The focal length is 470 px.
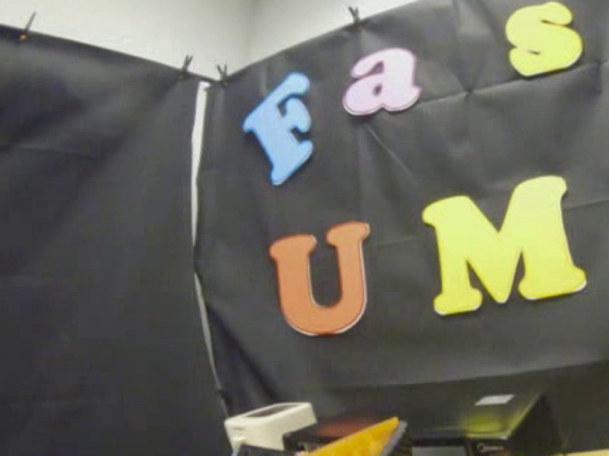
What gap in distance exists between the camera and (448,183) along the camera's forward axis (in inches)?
42.66

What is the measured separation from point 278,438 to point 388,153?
2.710 ft

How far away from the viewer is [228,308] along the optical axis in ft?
4.478

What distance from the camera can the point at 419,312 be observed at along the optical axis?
103.0 centimetres

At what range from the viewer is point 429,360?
98.3 cm

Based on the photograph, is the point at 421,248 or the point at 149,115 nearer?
the point at 421,248

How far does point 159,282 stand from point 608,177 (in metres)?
1.233

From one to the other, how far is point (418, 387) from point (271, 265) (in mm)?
577

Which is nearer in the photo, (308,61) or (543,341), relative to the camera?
(543,341)

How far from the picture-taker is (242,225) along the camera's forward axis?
144.2 centimetres

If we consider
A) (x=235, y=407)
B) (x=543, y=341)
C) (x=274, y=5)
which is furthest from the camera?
(x=274, y=5)

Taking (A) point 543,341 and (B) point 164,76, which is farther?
(B) point 164,76

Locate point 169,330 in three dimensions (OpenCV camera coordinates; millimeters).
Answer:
(-416, 312, 1300)

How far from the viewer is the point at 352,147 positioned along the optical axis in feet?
4.196

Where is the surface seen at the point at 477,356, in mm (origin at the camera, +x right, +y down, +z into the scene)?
(359, 319, 922)

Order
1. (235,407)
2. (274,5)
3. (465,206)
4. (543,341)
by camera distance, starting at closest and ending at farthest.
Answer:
(543,341) < (465,206) < (235,407) < (274,5)

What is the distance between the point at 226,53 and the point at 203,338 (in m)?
1.786

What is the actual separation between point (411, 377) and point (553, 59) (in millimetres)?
960

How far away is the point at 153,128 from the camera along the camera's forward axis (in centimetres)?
148.0

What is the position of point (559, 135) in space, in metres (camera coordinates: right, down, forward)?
(0.571, -0.253, 0.937)

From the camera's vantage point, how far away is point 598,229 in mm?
828

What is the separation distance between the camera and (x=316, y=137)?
1374mm

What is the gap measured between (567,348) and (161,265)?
3.675 feet
